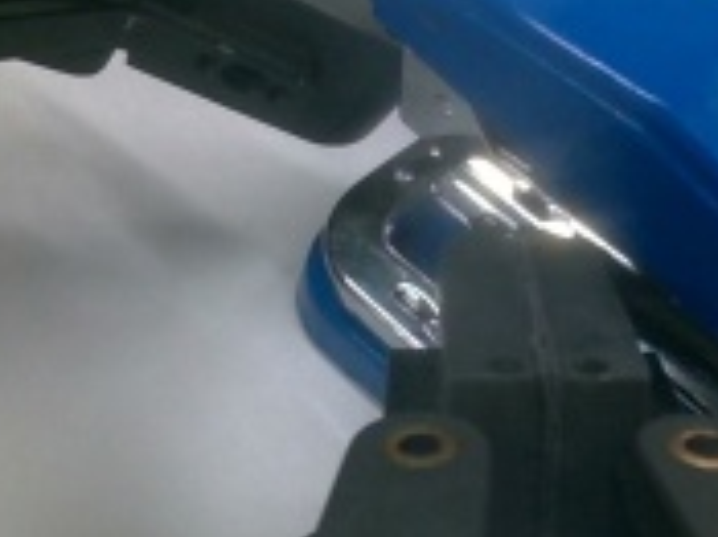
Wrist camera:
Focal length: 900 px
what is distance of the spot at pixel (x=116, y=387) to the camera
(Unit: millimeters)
Approx. 134 millimeters.

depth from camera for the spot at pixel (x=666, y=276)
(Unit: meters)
Approx. 0.082 meters.

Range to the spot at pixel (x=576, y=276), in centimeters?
Approx. 8.5 centimeters.

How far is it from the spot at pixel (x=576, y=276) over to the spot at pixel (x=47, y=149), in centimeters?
Approx. 11.3 centimeters.

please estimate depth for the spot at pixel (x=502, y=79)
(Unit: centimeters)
Approx. 9.4 centimeters.

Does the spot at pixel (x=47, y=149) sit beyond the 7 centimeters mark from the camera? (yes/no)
Yes.

